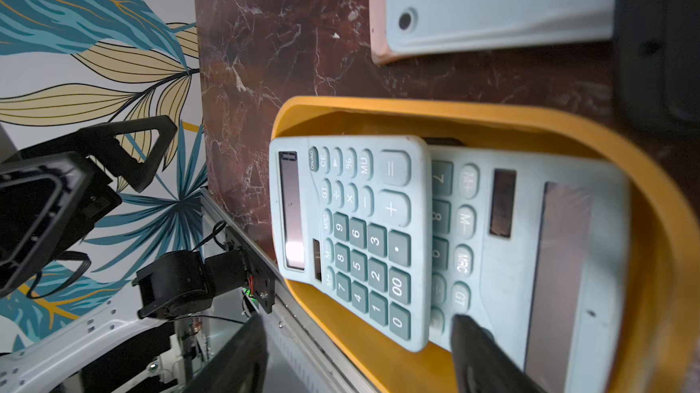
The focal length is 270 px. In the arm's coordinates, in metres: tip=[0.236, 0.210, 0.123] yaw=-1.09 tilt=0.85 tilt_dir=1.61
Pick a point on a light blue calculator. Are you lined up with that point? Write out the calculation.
Light blue calculator: pixel (426, 232)
Spot straight below the gripper: (463, 258)
Gap right in the image ≈ -0.012 m
Gap up in the image ≈ 0.016 m
Image right, in the arm's axes = (cos(yaw), sin(yaw)) = (cos(-1.09), sin(-1.09)) = (0.462, -0.887)
Image up, in the arm's axes = (-sin(yaw), cos(yaw)) = (0.887, 0.462)
Move = gap right × image right + gap up × image up = -0.012 × (0.462, -0.887) + 0.016 × (0.887, 0.462) = (0.009, 0.018) m
New position = tip + move = (0.236, 0.210) + (0.009, 0.018) = (0.245, 0.228) m
Length of the move = √(0.009² + 0.018²) = 0.02012 m
Lined up (within 0.02 m)? 0.02012 ≥ 0.02, so no
